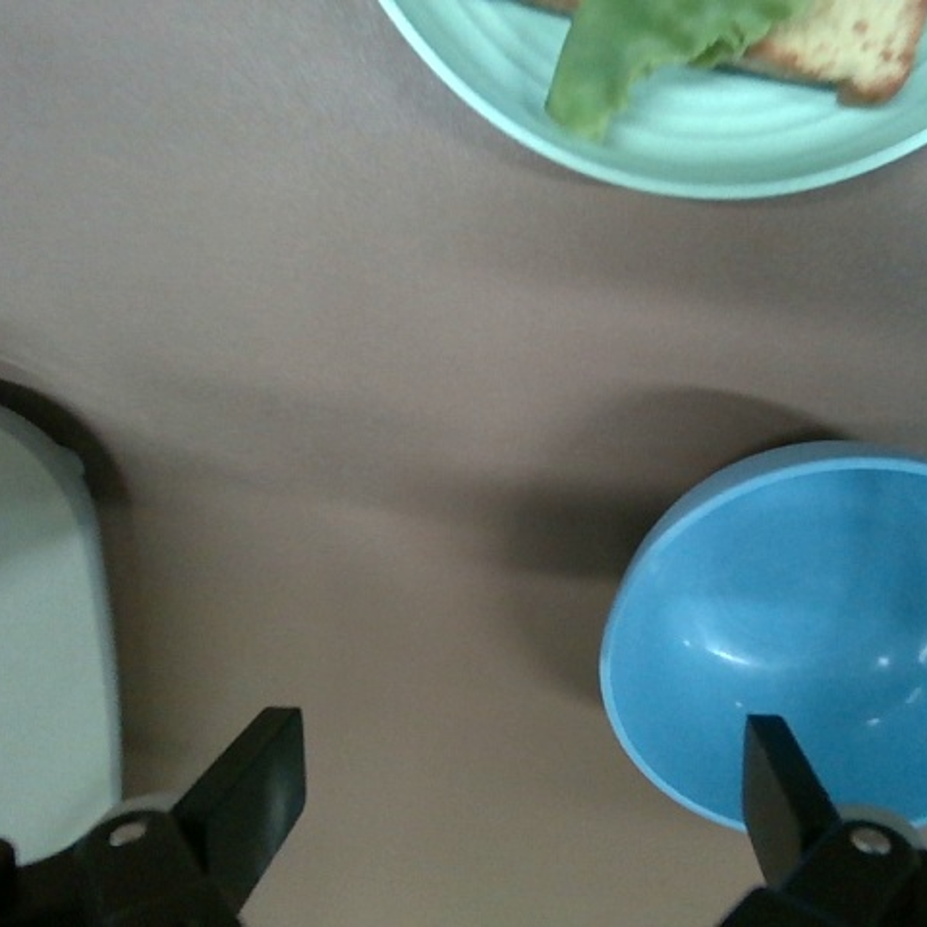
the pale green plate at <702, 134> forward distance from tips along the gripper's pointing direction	4.8 cm.
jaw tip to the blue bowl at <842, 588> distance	14.1 cm.
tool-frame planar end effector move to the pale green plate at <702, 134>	4.5 cm to the right / 14.9 cm up.
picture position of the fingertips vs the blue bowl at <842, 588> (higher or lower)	Lower.
